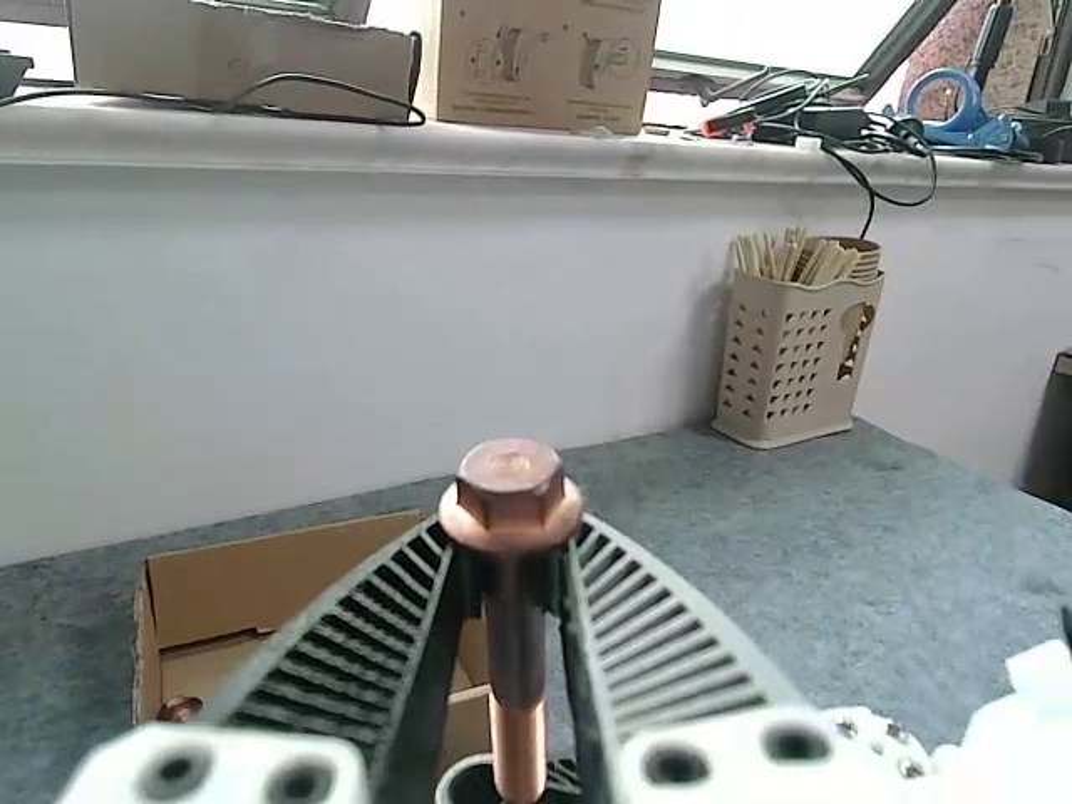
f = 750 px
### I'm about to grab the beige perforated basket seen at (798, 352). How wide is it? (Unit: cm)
Best guess: 14.2cm.

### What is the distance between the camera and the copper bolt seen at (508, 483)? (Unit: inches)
4.3in from the camera.

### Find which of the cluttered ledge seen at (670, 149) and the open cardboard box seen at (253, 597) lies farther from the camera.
I'd go with the cluttered ledge.

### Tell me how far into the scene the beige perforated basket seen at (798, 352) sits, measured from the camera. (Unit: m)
About 0.690m.

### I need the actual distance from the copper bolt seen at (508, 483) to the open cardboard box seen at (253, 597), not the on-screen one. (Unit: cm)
Just about 35.2cm.

